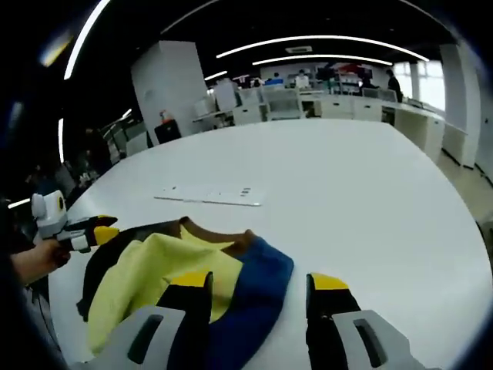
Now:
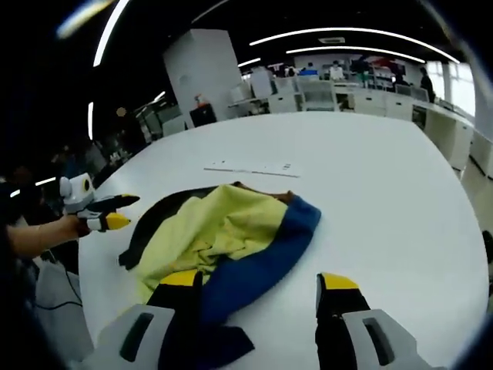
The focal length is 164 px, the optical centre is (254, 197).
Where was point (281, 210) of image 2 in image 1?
[234, 268]
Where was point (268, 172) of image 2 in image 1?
[223, 200]
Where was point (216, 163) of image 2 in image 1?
[166, 189]
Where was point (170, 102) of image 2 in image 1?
[136, 118]
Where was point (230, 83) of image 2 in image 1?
[195, 97]
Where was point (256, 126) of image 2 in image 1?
[215, 141]
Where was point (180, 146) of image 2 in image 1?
[138, 167]
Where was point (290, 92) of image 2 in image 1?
[255, 103]
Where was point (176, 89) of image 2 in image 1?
[142, 104]
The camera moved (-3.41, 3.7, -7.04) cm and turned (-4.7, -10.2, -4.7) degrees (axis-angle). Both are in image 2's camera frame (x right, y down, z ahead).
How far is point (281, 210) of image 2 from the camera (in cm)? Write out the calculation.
Match in image 1: (234, 268)
Lens distortion: too large to triangulate
Estimated depth ~ 21.4 cm
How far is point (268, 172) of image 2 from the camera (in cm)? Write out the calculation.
Match in image 1: (223, 200)
Lens distortion: small
Without the rotation = (223, 200) rotated by (4.7, 10.2, 4.7) degrees = (253, 185)
Shift in x = 253 - 268 = -15 px
Pixels from centre = 253 - 254 = -1 px
Depth = (focal length * move right - pixels from centre * move ahead) / shift = (164 * (-3.41) - (-1) * (-7.04)) / (-15) = (-559.24 - 7.04) / (-15) = -566.28 / (-15) = 37.8 cm
